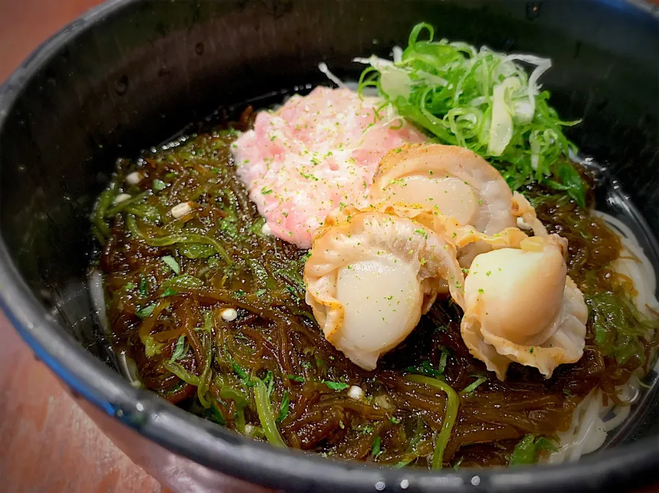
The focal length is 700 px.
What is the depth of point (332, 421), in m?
0.189
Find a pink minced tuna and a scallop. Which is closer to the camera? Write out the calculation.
Pink minced tuna: at (315, 157), depth ≈ 24.6 cm
Scallop: at (375, 280), depth ≈ 19.1 cm
Comparison: 19.1 < 24.6
Closer: scallop
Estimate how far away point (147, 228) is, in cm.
23.5
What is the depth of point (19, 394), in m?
0.220
